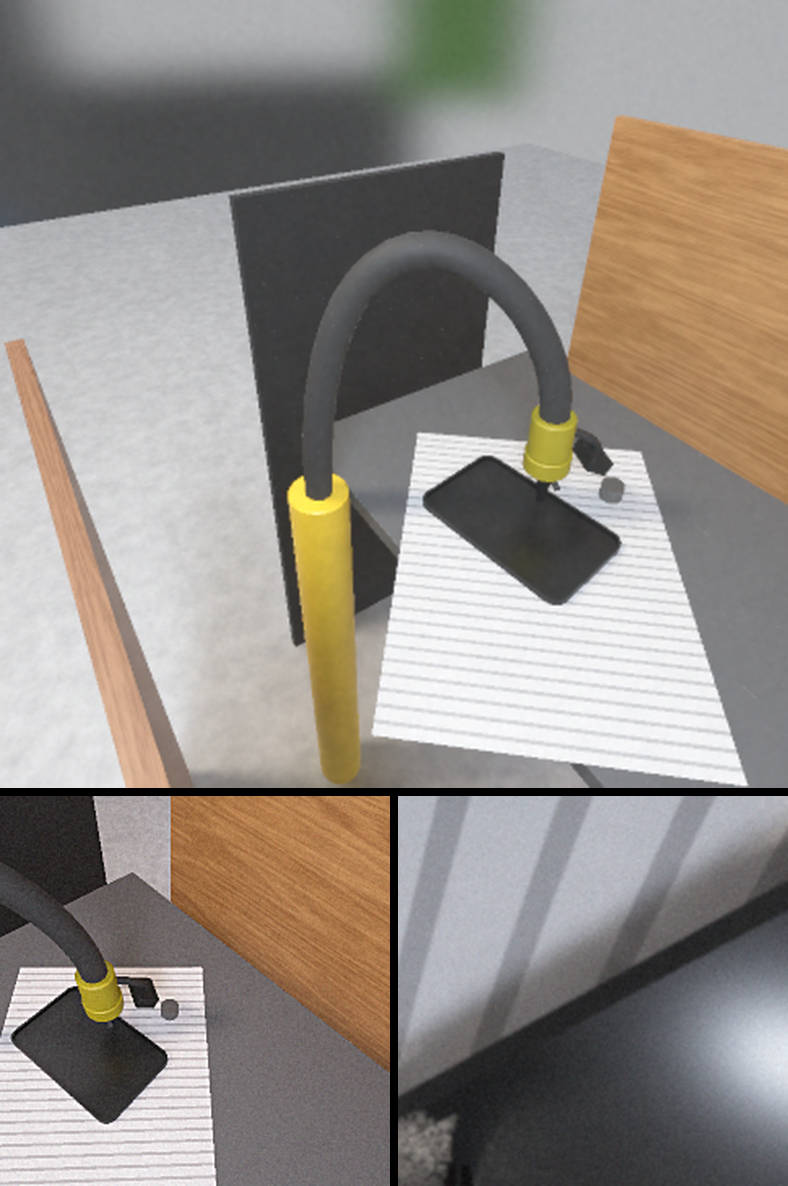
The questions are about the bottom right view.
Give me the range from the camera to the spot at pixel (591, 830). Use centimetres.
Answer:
7.0 centimetres, roughly.
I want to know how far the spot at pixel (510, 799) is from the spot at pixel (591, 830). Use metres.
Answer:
I get 0.013 metres.
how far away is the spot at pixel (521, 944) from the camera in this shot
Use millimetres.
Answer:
Its depth is about 71 millimetres.
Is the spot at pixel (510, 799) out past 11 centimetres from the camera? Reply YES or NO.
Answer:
NO
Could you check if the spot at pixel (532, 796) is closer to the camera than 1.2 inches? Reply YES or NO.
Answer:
NO
